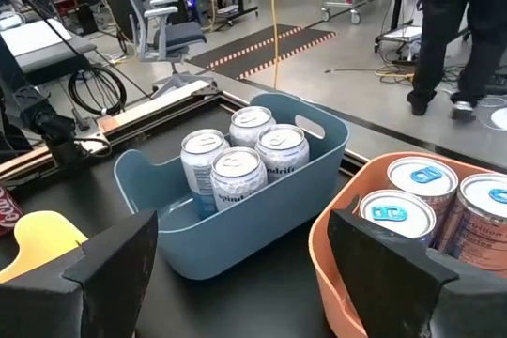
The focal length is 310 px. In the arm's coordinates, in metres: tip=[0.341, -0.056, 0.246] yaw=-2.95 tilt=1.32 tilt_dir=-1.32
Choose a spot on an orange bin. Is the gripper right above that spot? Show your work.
Orange bin: at (369, 181)
Where the gripper would land: below the image
Error right in the image ~ 0.120 m
Error up in the image ~ 0.169 m
Image right, in the arm's axes = (cos(yaw), sin(yaw)) = (cos(-2.95), sin(-2.95)) = (-0.982, -0.190)
Image up, in the arm's axes = (-sin(yaw), cos(yaw)) = (0.190, -0.982)
Move = error right * image right + error up * image up = 0.120 * (-0.982, -0.190) + 0.169 * (0.190, -0.982) = (-0.086, -0.189) m
Goal = tip + move = (0.341, -0.056) + (-0.086, -0.189) = (0.255, -0.245) m
Distance to move = sqrt((-0.086)**2 + (-0.189)**2) = 0.208 m
Lined up (within 0.02 m)? 0.208 >= 0.02, so no
